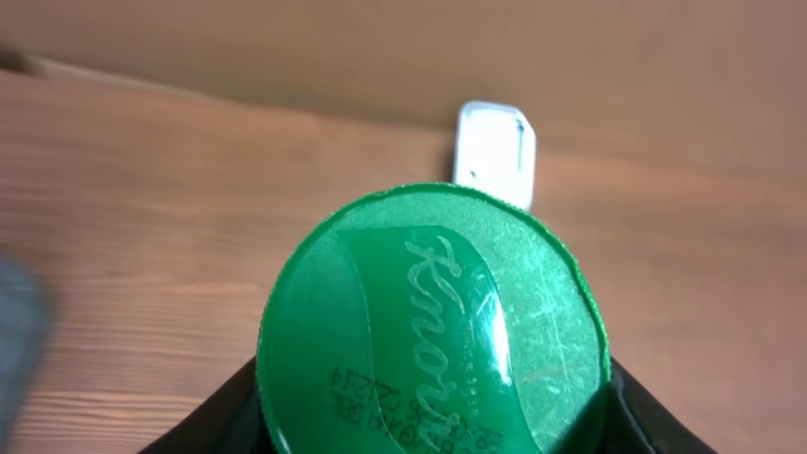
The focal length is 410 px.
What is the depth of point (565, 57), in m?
0.477
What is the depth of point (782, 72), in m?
0.471
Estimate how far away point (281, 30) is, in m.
0.482
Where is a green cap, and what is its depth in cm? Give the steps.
Position in the image: (433, 344)
Endpoints: (264, 319), (600, 319)
Size in the image = 600 - 264 = 336 px
Physical size ≈ 6.0 cm
Depth = focal length · physical size / size in the image = 410 · 6.0 / 336 = 7.3 cm
